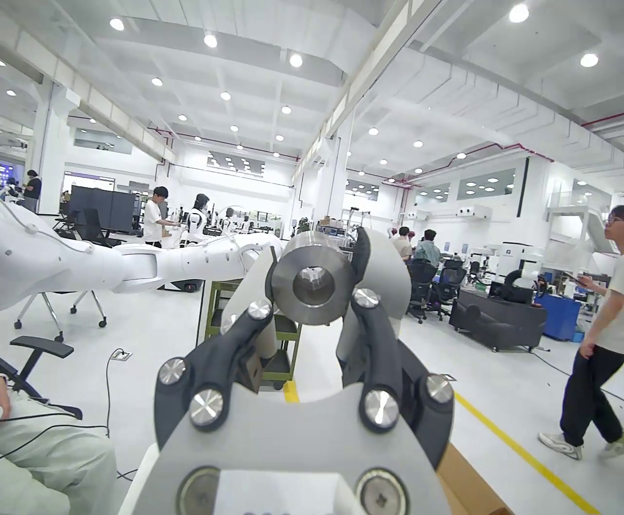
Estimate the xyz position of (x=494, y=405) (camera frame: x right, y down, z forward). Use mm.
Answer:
(1559, 1291, 1726)

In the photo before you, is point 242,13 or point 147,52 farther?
point 147,52

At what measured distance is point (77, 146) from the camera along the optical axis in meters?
5.903

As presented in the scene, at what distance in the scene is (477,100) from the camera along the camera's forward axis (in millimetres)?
3131

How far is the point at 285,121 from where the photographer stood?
5287 mm

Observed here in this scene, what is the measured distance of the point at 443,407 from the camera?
0.062 meters

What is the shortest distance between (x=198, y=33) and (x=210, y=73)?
765mm

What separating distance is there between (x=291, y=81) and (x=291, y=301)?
4.738 m

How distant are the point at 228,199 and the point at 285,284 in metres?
6.648

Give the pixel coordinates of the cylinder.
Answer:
(313, 287)

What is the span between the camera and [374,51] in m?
2.752

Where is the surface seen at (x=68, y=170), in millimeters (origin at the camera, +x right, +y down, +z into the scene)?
(-6273, -2041, 5873)

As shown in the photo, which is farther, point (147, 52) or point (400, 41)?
point (147, 52)

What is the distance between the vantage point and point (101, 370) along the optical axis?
154.0 centimetres

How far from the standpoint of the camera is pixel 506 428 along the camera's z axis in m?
1.475

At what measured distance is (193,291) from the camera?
11.017 feet

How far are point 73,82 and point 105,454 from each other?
6239 mm
